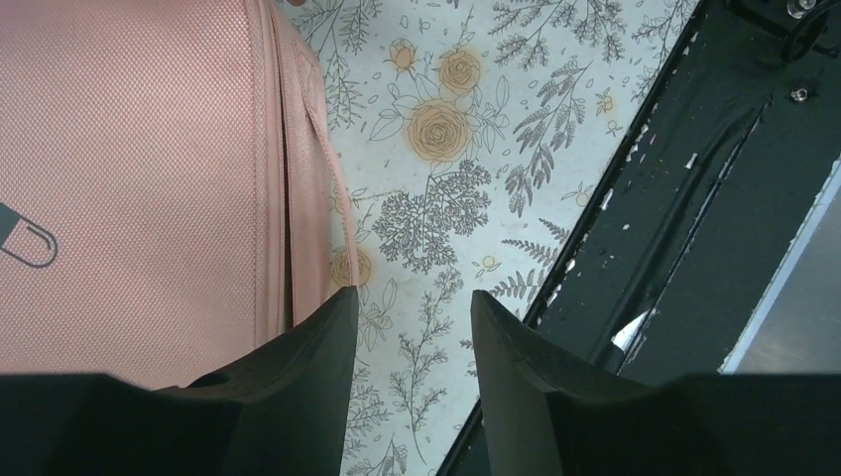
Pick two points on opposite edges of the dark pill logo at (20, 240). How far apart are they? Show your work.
True size: about 1.7 cm
Edges: (11, 256), (33, 222)
Apparent size = sqrt((33 - 11)^2 + (256 - 222)^2) = 40 px
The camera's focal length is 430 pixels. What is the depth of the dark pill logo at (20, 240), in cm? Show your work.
Distance from the camera = focal length * true size / apparent size = 430 * 1.7 / 40 = 18.3 cm
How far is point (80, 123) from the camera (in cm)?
16.9
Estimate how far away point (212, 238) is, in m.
0.177
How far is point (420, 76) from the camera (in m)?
0.277
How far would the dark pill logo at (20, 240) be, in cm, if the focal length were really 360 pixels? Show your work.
Distance from the camera = focal length * true size / apparent size = 360 * 1.7 / 40 = 15.3 cm
